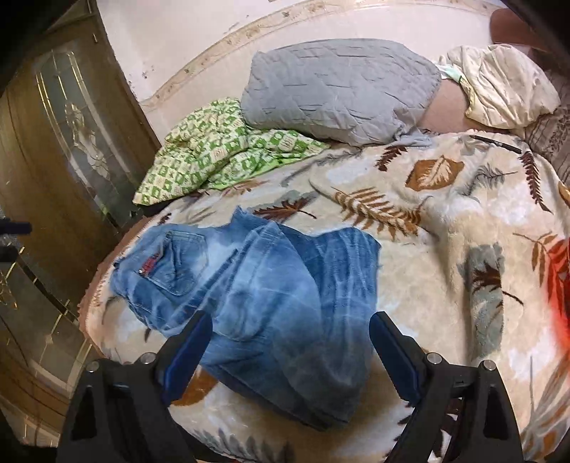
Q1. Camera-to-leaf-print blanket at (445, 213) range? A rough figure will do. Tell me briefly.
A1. 175 mm or so.

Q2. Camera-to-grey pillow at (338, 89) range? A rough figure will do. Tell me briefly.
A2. 410 mm or so.

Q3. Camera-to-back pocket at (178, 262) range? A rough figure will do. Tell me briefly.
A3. 303 mm or so.

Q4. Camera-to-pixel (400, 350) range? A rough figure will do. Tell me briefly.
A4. 75 mm or so.

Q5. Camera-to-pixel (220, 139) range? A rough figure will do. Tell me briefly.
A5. 560 mm or so.

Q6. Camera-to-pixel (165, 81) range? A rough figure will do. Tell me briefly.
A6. 812 mm or so.

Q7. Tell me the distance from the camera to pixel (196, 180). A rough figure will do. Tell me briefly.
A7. Pixel (196, 180) sits about 585 mm away.

